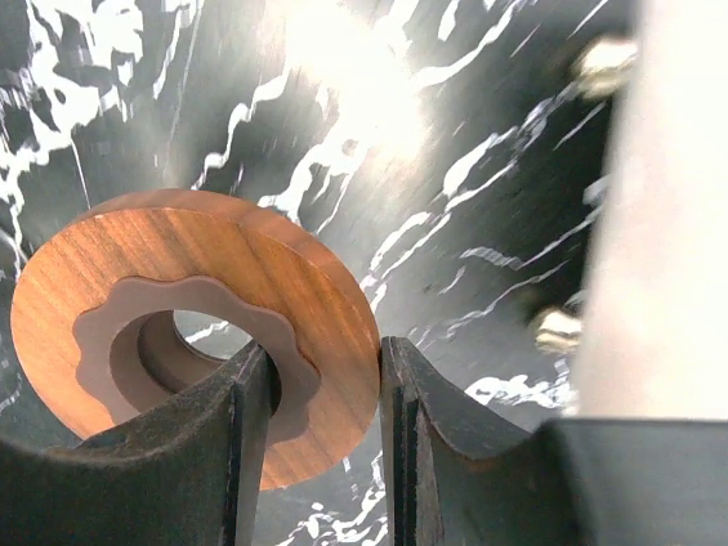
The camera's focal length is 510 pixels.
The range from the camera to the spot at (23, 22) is twenty centimetres.
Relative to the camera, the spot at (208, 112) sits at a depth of twenty-two centimetres.
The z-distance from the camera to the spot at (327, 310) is thirteen centimetres.
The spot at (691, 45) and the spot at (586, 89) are ten centimetres apart.
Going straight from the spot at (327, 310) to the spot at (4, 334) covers twenty centimetres.
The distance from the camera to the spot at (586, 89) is twenty-three centimetres.
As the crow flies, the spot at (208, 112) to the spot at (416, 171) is ten centimetres.
